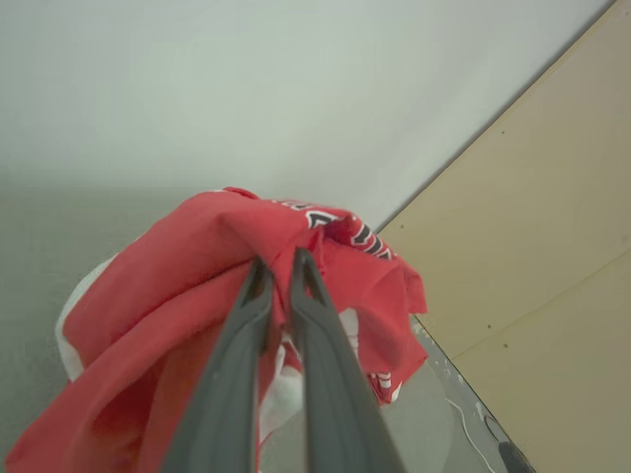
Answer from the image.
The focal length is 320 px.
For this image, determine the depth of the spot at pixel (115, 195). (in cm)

About 51.4 cm

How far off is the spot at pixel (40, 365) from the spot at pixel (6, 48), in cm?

About 34.7 cm

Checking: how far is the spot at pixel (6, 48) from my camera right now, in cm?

About 30.4 cm

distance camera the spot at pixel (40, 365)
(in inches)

About 8.5 in

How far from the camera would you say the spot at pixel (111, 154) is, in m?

About 0.463 m

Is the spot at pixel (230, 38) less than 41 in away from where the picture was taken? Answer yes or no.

Yes

